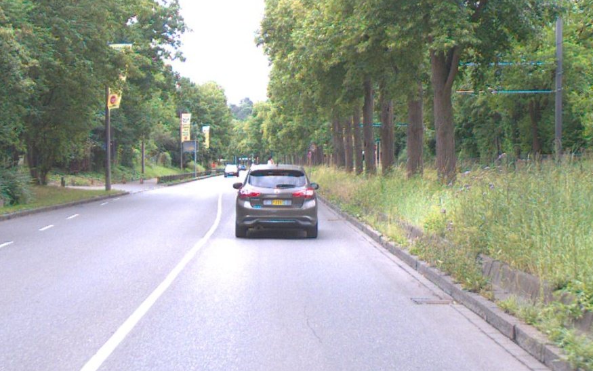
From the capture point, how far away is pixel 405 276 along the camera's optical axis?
51.1 ft

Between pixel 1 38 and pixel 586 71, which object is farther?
pixel 586 71

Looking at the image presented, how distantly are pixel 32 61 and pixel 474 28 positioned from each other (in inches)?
696

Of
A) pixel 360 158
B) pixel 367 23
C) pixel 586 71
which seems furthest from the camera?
pixel 586 71

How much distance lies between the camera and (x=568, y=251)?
10.5m

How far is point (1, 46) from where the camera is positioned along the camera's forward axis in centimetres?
3266

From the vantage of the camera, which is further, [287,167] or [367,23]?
[367,23]

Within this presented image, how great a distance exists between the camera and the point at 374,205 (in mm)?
29479

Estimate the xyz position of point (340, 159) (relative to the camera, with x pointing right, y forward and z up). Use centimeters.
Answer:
(313, 7778, 180)

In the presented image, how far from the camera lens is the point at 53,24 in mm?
39573

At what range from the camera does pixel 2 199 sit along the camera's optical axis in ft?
125

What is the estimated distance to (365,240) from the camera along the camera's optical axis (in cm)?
2349

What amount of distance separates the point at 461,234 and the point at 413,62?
60.3 ft

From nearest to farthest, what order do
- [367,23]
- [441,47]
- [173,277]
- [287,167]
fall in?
[173,277], [287,167], [441,47], [367,23]

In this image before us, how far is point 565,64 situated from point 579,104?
17.8 ft

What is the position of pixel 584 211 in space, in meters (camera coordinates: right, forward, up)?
(2.94, 11.17, -0.25)

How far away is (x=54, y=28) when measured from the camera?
39.6 m

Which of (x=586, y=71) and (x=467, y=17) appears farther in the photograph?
(x=586, y=71)

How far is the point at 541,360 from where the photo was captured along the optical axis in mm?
8779

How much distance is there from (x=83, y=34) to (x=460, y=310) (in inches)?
1395

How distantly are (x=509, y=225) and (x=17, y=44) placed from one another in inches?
937

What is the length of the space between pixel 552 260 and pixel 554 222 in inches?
24.4

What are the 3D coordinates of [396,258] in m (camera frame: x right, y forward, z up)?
(1.71, 18.68, -1.19)
